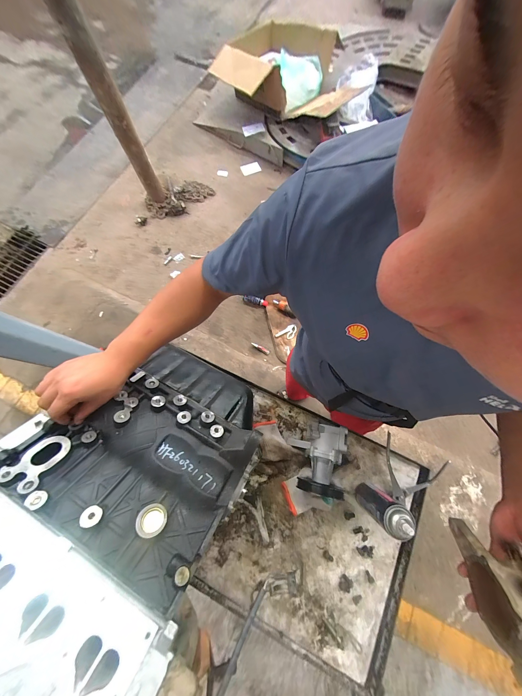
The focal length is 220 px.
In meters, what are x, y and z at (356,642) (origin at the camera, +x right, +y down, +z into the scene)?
(0.205, 0.627, 0.477)

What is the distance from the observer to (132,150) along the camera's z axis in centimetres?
159.2

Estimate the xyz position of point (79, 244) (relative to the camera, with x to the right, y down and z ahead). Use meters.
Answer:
(-1.525, -0.871, 1.882)

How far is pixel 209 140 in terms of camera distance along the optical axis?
2155 mm

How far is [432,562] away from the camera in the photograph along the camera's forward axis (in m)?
1.162

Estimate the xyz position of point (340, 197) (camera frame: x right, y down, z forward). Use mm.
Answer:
(71, -134, 200)

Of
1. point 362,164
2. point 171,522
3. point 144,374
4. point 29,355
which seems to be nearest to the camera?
point 362,164

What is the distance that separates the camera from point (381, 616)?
19.31 inches

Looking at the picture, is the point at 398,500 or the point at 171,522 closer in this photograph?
the point at 171,522

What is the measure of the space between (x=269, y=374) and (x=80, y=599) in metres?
1.272

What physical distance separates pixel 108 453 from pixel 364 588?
630 mm

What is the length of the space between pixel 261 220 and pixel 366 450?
59.6cm

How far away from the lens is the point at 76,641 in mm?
235

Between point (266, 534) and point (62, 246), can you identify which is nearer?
point (266, 534)

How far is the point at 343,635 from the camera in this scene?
480 mm

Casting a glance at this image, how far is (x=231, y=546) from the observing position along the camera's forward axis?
20.91 inches

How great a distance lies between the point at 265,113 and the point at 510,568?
2.533 meters

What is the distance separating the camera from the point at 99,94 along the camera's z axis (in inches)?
54.36

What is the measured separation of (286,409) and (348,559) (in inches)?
14.25

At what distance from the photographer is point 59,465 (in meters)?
0.348

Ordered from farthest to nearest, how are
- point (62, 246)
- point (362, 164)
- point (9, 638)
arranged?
point (62, 246)
point (9, 638)
point (362, 164)

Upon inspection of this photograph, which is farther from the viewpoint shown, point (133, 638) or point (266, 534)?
point (266, 534)

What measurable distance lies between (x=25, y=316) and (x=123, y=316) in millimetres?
788
